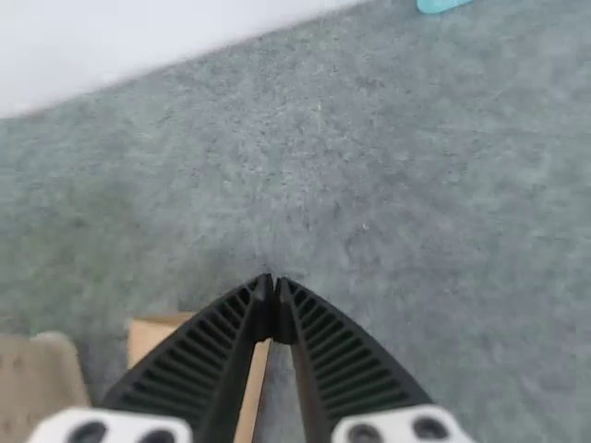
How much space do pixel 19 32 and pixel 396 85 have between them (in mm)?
248

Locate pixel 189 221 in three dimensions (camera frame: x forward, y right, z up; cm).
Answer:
(27.6, -7.6, 0.1)

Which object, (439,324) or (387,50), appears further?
(387,50)

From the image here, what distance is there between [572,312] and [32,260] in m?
0.337

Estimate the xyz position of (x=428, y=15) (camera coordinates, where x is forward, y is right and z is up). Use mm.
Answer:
(323, 95, 160)

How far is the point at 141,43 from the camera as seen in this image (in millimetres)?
293

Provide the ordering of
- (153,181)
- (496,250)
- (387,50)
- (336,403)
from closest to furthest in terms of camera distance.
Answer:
(336,403) → (496,250) → (153,181) → (387,50)

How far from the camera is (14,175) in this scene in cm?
29.1

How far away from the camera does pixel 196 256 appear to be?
268 millimetres

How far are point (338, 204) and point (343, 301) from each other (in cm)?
6.4

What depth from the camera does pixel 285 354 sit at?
24.6cm

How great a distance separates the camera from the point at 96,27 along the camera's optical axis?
10.63 inches

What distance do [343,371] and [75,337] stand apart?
0.730 feet

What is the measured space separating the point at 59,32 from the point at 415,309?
11.09 inches

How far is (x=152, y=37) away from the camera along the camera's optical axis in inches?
11.50

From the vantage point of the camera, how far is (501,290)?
0.832 feet

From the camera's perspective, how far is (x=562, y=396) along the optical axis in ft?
0.765

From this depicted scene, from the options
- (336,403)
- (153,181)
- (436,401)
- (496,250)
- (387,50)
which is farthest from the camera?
(387,50)

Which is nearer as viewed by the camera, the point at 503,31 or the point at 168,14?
the point at 168,14

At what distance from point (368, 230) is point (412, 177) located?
0.048 m

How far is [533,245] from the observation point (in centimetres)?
26.2

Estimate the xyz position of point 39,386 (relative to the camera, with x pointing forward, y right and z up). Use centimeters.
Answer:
(21.2, -13.5, -8.4)

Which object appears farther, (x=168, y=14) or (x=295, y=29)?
(x=295, y=29)
